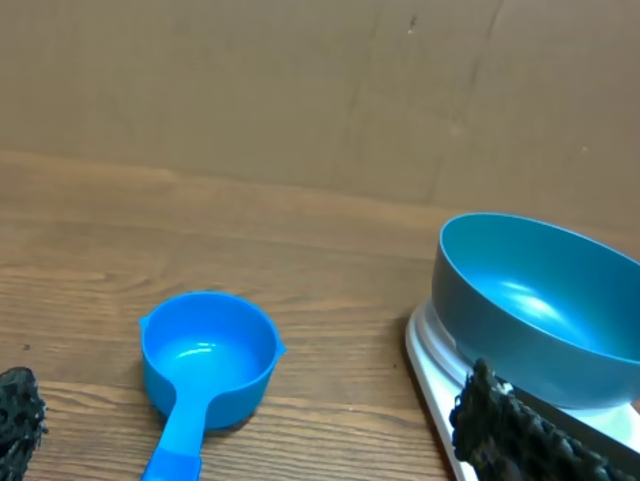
**Question:** Would the centre of the photo get closer to the white scale near (440,367) if the white scale near (440,367) were nudged slightly leftward?
**Answer:** yes

**Question:** Would cropping away the left half of this picture keep the part of the white scale near (440,367) in view?
**Answer:** yes

